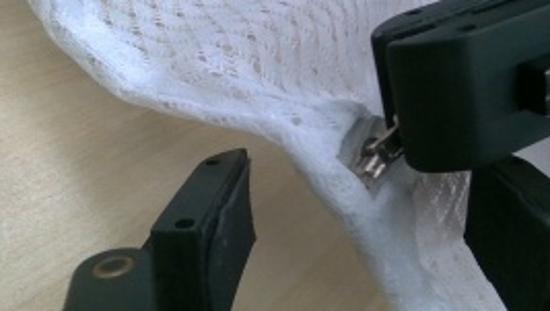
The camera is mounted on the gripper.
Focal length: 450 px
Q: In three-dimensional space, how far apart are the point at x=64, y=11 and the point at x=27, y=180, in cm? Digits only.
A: 4.3
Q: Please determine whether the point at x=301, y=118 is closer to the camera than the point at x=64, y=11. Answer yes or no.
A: yes
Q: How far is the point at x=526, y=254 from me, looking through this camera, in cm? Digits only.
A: 7.2
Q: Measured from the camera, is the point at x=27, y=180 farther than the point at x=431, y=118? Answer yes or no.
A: yes
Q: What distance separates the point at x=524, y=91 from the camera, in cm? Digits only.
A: 6.1
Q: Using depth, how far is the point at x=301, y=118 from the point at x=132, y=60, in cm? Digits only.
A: 5.5
